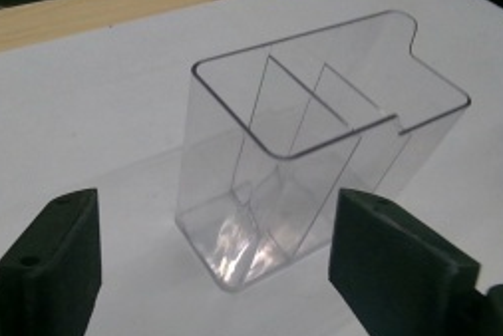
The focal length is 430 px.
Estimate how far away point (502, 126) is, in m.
0.337
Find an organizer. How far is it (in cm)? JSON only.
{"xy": [309, 166], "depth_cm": 15.8}
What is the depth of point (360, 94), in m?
0.216
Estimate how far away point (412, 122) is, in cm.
22.4
